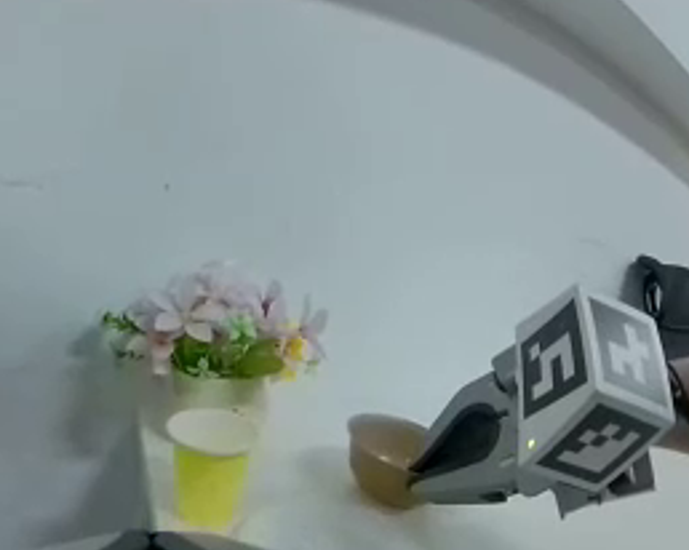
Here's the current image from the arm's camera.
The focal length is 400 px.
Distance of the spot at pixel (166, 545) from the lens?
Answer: 0.080 metres.
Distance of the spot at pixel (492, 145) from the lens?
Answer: 0.739 metres.
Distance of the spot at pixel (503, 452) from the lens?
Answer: 0.281 metres.
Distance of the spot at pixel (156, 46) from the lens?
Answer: 0.436 metres.
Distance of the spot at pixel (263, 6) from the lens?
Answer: 0.509 metres.
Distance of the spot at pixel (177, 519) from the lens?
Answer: 0.263 metres.
